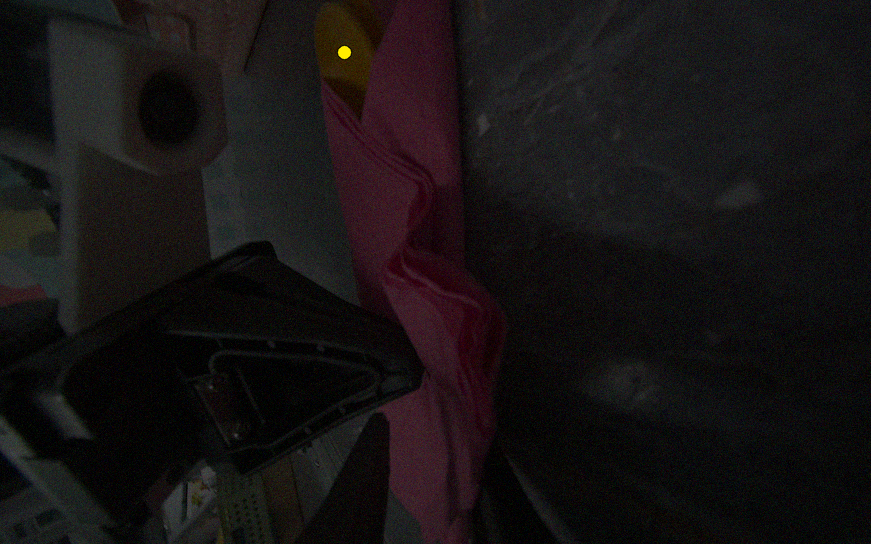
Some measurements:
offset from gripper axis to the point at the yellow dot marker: Left 2 centimetres; up 10 centimetres
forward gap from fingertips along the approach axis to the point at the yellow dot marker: 5 centimetres
